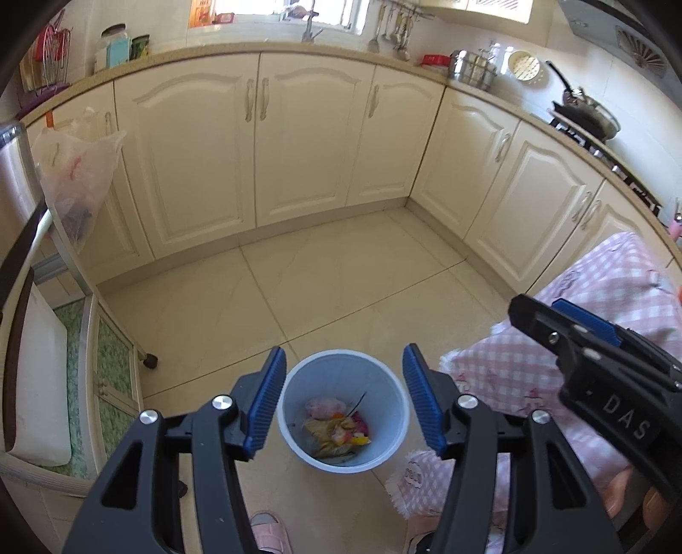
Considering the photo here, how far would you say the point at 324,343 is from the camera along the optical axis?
814 mm

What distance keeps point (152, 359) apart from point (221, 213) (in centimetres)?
55.8

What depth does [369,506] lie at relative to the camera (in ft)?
1.655

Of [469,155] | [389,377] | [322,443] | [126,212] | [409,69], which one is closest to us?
[389,377]

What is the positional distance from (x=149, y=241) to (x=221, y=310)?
37.5 centimetres

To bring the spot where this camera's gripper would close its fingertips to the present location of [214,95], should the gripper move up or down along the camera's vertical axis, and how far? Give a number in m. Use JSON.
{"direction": "up", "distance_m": 0.569}

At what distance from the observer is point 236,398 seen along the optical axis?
0.078 meters

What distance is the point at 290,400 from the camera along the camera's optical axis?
0.499 metres

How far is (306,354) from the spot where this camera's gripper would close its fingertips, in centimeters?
67.8

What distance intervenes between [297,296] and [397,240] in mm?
571

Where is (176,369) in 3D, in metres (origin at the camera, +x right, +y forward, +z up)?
(-0.509, 0.652, -0.257)

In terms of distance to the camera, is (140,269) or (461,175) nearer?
(140,269)

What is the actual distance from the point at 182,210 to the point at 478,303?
1225 mm

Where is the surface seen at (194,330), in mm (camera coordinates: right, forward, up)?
(-486, 749, -149)

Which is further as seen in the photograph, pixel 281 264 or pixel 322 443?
pixel 281 264

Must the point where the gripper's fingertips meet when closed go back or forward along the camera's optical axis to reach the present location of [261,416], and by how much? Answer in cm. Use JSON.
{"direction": "back", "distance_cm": 5.5}

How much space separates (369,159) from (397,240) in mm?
402

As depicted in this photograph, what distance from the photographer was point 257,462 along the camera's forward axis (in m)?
0.542

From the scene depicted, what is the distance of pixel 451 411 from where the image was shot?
0.071 m

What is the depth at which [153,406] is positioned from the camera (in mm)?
558

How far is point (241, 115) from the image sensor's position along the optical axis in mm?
623

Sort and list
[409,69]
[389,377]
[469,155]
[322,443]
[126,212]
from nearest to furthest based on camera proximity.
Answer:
[389,377] → [322,443] → [126,212] → [409,69] → [469,155]

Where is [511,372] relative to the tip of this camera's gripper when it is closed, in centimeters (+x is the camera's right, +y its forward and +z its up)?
(22.6, 15.5, -8.2)

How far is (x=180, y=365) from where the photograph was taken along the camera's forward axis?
66.4 cm

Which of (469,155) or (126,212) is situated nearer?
(126,212)

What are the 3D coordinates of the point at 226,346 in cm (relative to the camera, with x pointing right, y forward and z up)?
(-36.2, 74.3, -18.9)

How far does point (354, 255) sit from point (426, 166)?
628mm
